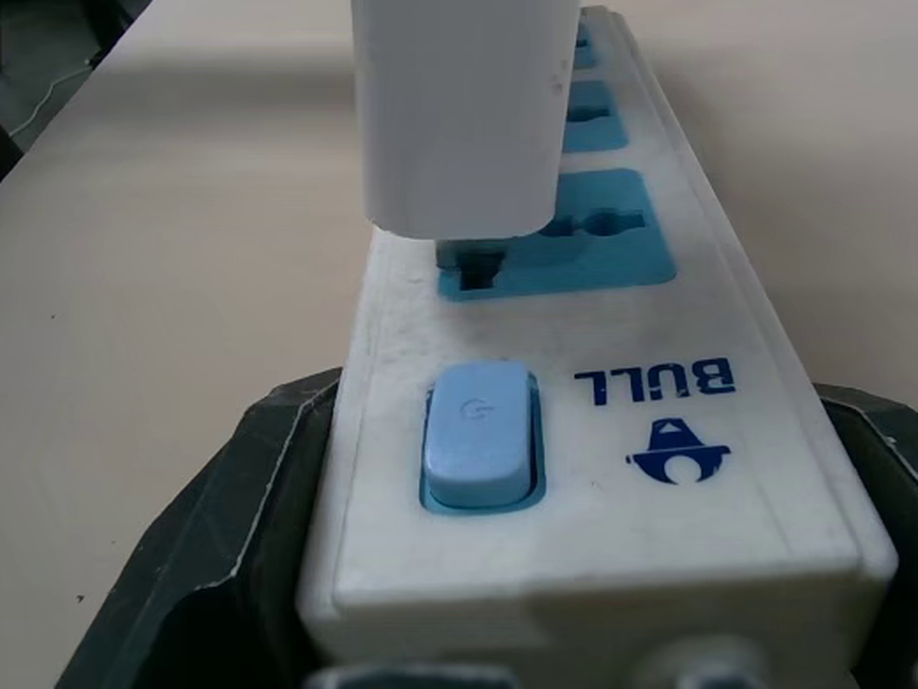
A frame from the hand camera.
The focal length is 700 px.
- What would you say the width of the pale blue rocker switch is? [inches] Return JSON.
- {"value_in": 0.4}
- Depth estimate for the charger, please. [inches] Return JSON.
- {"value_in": 2.8}
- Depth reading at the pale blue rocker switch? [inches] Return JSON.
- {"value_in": 2.7}
